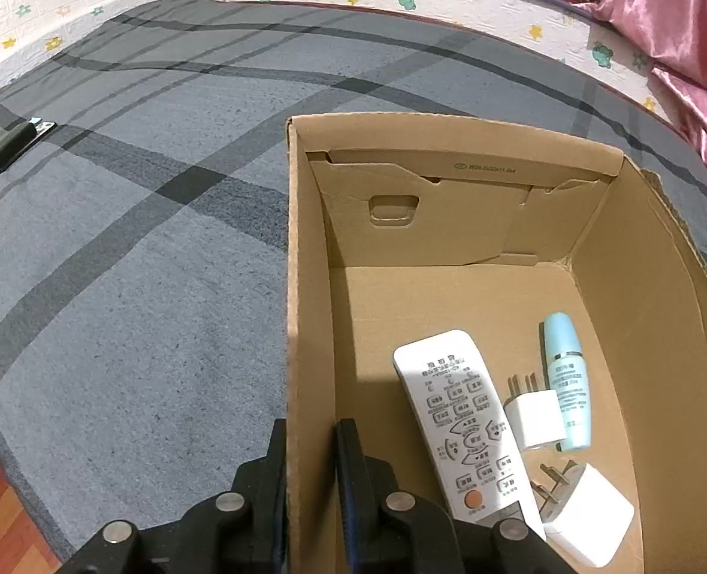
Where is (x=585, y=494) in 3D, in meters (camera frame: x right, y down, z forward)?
(0.128, 0.102, 0.144)

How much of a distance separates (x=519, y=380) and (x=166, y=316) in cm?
23.8

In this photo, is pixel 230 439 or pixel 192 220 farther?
pixel 192 220

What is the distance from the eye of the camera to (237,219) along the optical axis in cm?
29.3

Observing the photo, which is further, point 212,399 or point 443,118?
point 212,399

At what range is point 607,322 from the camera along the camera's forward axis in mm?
226

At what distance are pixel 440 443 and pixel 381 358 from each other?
2.60 inches

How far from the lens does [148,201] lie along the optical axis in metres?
0.31

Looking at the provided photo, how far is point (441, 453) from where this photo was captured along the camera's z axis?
166 mm

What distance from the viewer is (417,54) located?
61.2cm

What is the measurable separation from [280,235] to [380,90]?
1.079 feet

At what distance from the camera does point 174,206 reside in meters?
0.31

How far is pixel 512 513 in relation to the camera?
0.492 feet

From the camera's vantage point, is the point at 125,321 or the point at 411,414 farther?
the point at 125,321

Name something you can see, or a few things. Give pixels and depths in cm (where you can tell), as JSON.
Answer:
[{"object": "white remote", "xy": [461, 425], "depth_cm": 17.3}, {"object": "cardboard box", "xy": [677, 341]}, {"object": "pale blue bottle", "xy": [566, 383], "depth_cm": 19.1}]

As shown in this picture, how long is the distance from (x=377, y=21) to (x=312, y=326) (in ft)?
3.12

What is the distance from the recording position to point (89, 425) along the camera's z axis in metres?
0.17

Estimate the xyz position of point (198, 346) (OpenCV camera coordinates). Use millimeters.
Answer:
(-98, 37, 217)
